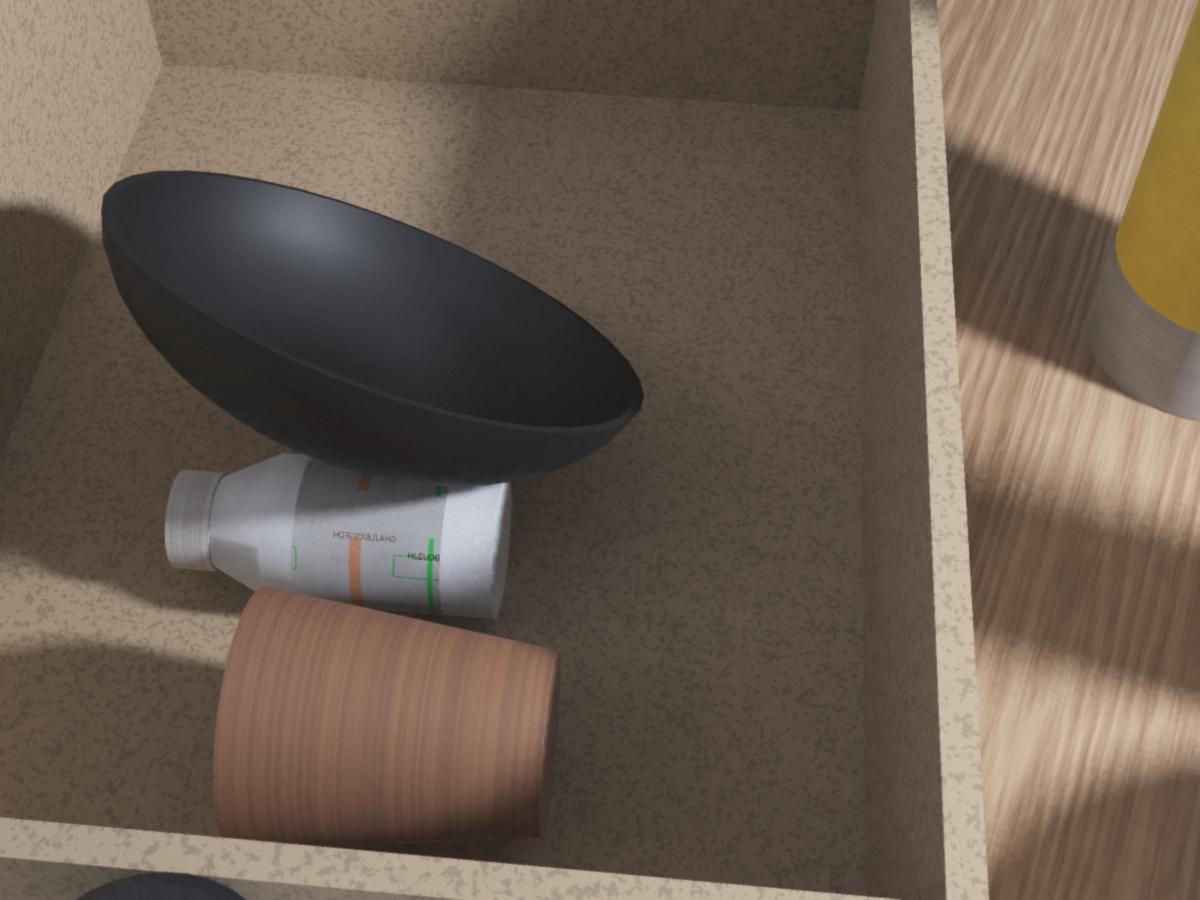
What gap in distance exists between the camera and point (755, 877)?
0.450 metres

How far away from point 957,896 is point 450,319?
11.30 inches

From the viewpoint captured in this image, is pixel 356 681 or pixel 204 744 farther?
pixel 204 744

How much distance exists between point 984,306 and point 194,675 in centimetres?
30.4

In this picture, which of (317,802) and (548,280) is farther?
(548,280)

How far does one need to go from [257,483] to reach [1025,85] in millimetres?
369

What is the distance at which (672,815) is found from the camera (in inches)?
18.15

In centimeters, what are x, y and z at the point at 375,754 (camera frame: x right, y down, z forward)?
(-5.6, 7.6, 40.8)

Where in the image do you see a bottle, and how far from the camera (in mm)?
(345, 536), 471 mm

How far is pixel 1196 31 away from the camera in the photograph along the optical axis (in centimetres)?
47.8

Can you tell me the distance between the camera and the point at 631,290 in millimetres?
589

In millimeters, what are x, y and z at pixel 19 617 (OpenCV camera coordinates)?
(-178, 51, 500)

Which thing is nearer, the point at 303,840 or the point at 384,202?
the point at 303,840

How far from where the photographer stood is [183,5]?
643 millimetres

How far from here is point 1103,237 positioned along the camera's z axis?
612 mm

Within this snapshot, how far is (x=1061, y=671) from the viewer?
1.623 ft

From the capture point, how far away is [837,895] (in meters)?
0.323

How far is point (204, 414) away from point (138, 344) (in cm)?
4.2
